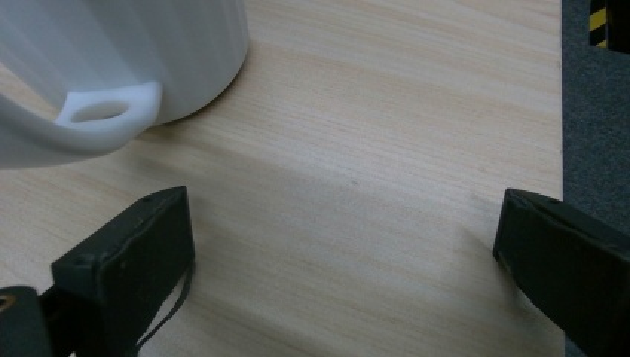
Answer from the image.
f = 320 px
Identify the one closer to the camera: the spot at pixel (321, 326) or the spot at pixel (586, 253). Going with the spot at pixel (586, 253).
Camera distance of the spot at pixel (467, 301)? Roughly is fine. About 95 mm.
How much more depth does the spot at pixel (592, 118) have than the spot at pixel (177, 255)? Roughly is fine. My estimate is 740 mm.
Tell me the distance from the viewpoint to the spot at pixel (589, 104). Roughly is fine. I'd say 838 mm.
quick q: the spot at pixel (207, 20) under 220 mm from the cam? yes
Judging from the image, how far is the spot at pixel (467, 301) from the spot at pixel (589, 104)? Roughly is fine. Close to 1028 mm.
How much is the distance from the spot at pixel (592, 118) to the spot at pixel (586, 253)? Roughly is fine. Somewhere around 1017 mm.
